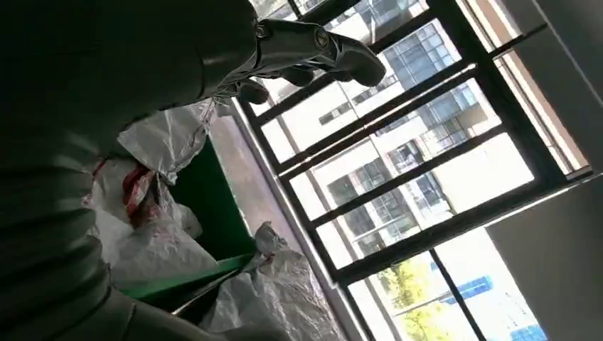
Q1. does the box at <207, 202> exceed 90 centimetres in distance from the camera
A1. No

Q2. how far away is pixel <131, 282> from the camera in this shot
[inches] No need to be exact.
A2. 10 inches

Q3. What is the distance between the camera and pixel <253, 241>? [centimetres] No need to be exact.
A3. 55 centimetres

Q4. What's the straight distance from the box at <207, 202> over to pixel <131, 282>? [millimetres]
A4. 317 millimetres

